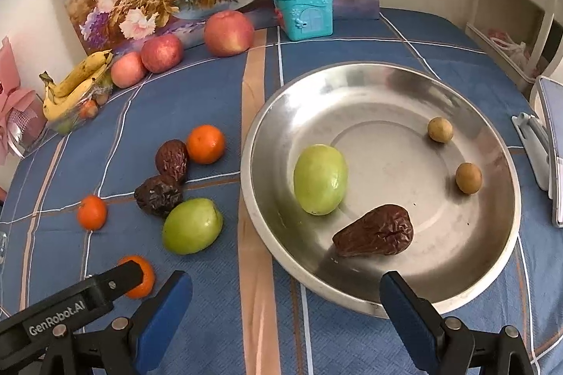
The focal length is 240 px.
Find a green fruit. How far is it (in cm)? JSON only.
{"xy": [319, 179], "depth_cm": 15.3}
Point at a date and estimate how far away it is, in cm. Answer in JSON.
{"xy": [375, 231], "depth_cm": 13.9}
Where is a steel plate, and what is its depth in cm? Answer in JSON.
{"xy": [254, 157], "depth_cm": 17.5}
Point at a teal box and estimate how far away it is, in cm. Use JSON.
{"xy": [304, 13], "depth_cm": 25.0}
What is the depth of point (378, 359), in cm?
12.6
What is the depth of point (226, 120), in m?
0.231
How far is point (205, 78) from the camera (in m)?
0.274
